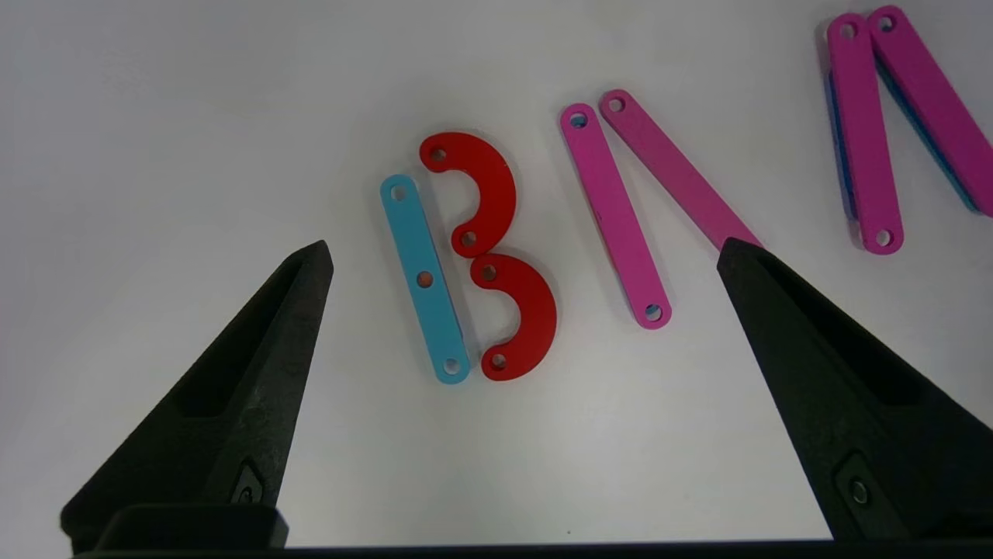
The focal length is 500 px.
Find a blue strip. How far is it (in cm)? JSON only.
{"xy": [398, 191], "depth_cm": 28.3}
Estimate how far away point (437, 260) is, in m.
0.278
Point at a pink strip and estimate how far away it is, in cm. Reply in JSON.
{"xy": [601, 181], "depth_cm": 27.4}
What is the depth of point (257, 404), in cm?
8.0
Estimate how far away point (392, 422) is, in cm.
29.1
